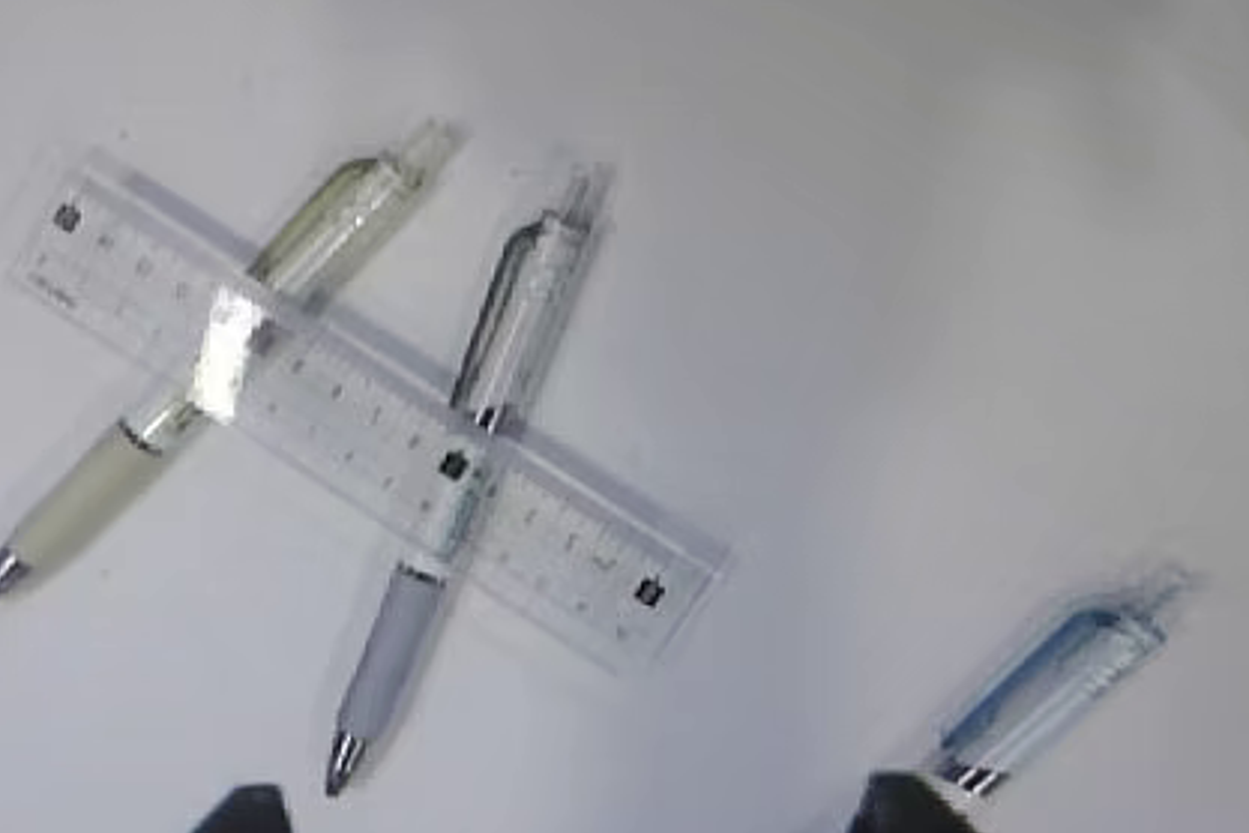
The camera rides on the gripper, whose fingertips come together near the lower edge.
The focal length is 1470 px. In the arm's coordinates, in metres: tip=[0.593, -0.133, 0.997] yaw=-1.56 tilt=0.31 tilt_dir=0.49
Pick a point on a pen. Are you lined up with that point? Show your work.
Pen: pixel (540, 268)
Going straight down, the gripper lands at: (678, 491)
Offset right in the image ≈ -0.029 m
Offset up in the image ≈ 0.048 m
Image right, in the arm's axes = (cos(yaw), sin(yaw)) = (cos(-1.56), sin(-1.56)) = (0.011, -1.000)
Image up, in the arm's axes = (-sin(yaw), cos(yaw)) = (1.000, 0.011)
Move = offset right · image right + offset up · image up = -0.029 · (0.011, -1.000) + 0.048 · (1.000, 0.011) = (0.048, 0.030) m
Goal = tip + move = (0.593, -0.133) + (0.048, 0.030) = (0.641, -0.103) m
Distance to move = √(0.048² + 0.030²) = 0.057 m
Lined up (within 0.02 m)? 0.057 ≥ 0.02, so no
